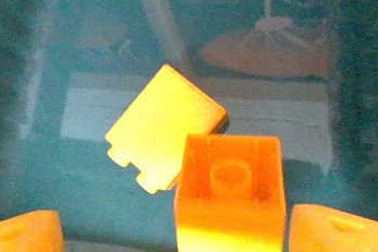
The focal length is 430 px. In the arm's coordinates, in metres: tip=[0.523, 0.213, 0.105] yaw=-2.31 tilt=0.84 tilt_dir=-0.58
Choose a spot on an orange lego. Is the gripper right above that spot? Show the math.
Orange lego: pixel (230, 209)
Going straight down, the gripper lands at: (192, 232)
Gap right in the image ≈ 0.011 m
Gap up in the image ≈ 0.006 m
Image right, in the arm's axes = (cos(yaw), sin(yaw)) = (cos(-2.31), sin(-2.31)) = (-0.674, -0.739)
Image up, in the arm's axes = (-sin(yaw), cos(yaw)) = (0.739, -0.674)
Move = gap right * image right + gap up * image up = 0.011 * (-0.674, -0.739) + 0.006 * (0.739, -0.674) = (-0.003, -0.012) m
Goal = tip + move = (0.523, 0.213) + (-0.003, -0.012) = (0.520, 0.201) m
Distance to move = sqrt((-0.003)^2 + (-0.012)^2) = 0.012 m
Lined up (within 0.02 m)? 0.012 < 0.02, so yes
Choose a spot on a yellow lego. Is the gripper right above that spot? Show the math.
Yellow lego: pixel (165, 124)
Going straight down, the gripper lands at: (192, 232)
Gap right in the image ≈ -0.014 m
Gap up in the image ≈ 0.040 m
Image right, in the arm's axes = (cos(yaw), sin(yaw)) = (cos(-2.31), sin(-2.31)) = (-0.674, -0.739)
Image up, in the arm's axes = (-sin(yaw), cos(yaw)) = (0.739, -0.674)
Move = gap right * image right + gap up * image up = -0.014 * (-0.674, -0.739) + 0.040 * (0.739, -0.674) = (0.039, -0.017) m
Goal = tip + move = (0.523, 0.213) + (0.039, -0.017) = (0.562, 0.196) m
Distance to move = sqrt(0.039^2 + (-0.017)^2) = 0.043 m
Lined up (within 0.02 m)? 0.043 >= 0.02, so no
